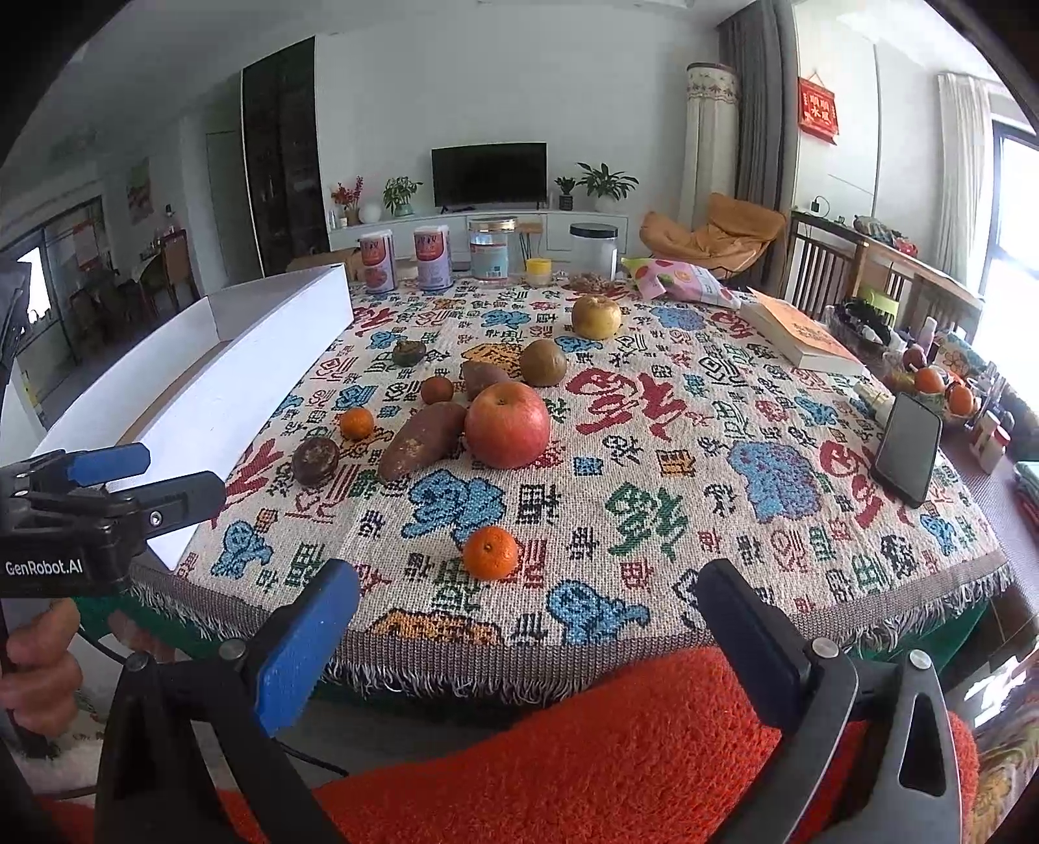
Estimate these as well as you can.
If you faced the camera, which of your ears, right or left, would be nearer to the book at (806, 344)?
Left.
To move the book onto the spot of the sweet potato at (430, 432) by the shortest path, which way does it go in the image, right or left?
Left.
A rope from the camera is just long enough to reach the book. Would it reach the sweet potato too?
Yes.
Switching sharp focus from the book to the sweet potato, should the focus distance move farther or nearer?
Nearer.
